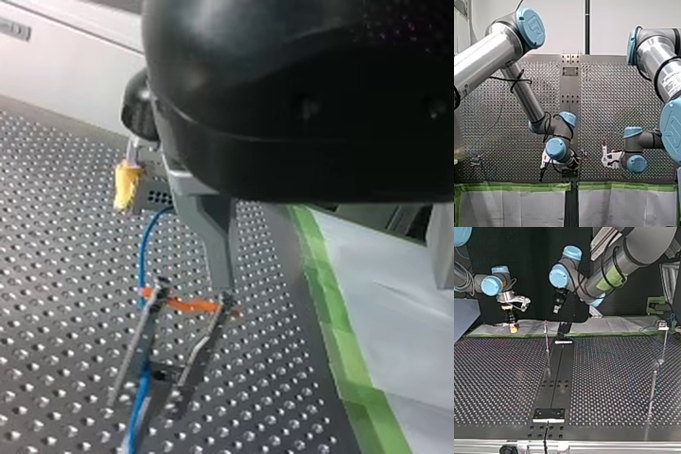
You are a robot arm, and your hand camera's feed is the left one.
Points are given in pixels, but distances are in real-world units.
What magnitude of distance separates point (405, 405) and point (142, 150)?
0.328m

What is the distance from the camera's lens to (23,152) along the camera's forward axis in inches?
26.87

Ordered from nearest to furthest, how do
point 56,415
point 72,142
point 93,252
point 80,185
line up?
point 56,415 < point 93,252 < point 80,185 < point 72,142

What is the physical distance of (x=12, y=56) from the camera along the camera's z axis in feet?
4.057

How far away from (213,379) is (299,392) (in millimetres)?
76

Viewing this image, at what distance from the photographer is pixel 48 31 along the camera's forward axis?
1224mm

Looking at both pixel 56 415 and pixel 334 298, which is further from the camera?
pixel 334 298

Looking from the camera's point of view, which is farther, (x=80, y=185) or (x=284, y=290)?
(x=80, y=185)

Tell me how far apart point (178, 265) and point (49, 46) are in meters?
0.827

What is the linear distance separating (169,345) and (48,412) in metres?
0.118

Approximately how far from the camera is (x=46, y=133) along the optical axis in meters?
0.753

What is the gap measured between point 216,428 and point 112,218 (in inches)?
11.32

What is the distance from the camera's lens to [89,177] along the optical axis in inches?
27.07

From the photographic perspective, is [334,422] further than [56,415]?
Yes

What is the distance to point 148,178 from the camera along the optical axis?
369 mm

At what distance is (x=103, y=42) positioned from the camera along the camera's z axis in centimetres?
123.5

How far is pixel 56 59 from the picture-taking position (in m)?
1.242

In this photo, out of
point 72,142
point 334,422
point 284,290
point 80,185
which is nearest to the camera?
point 334,422

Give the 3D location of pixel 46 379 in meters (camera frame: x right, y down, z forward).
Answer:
(-0.118, 0.101, 0.395)

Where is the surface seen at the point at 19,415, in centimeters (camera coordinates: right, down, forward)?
(-12.3, 11.3, 36.0)

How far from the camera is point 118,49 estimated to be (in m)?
1.240

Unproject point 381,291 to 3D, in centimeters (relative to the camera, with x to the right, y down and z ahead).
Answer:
(19.6, 8.3, 71.3)

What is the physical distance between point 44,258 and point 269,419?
0.235 m
